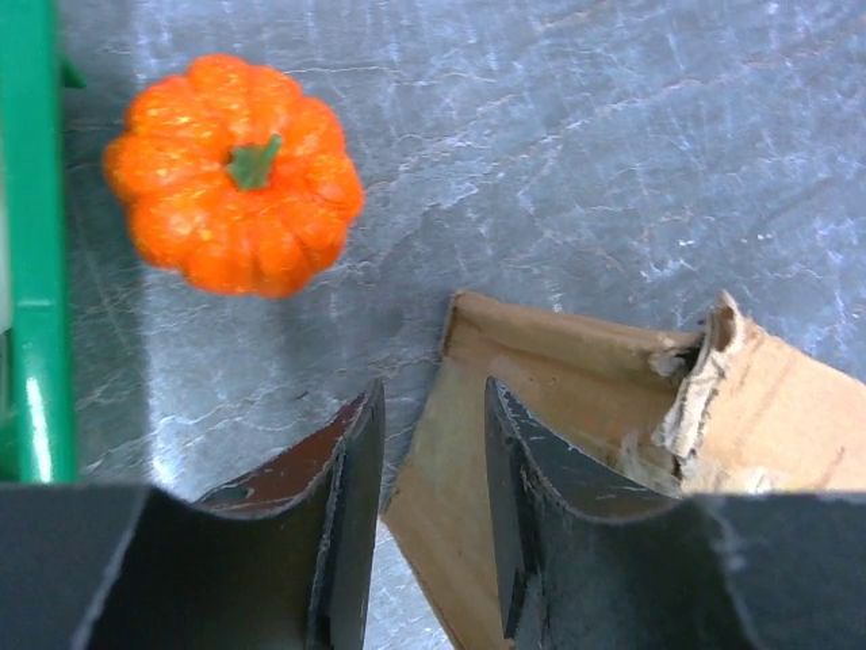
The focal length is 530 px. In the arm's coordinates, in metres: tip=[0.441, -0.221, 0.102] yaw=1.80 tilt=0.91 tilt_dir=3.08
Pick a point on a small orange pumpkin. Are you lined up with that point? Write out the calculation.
Small orange pumpkin: pixel (230, 169)
Spot straight below the gripper: (364, 368)
Gap right in the picture ≈ -0.053 m
Gap up in the picture ≈ 0.066 m
Picture right, in the arm's axes = (cos(yaw), sin(yaw)) = (cos(1.80), sin(1.80)) = (-0.227, 0.974)
Picture up, in the arm's axes = (-sin(yaw), cos(yaw)) = (-0.974, -0.227)
Move = gap right · picture right + gap up · picture up = -0.053 · (-0.227, 0.974) + 0.066 · (-0.974, -0.227) = (-0.052, -0.067) m
New position = tip + move = (0.441, -0.221) + (-0.052, -0.067) = (0.389, -0.288) m
Length of the move = √((-0.052)² + (-0.067)²) = 0.085 m
Lined up (within 0.02 m)? 0.085 ≥ 0.02, so no
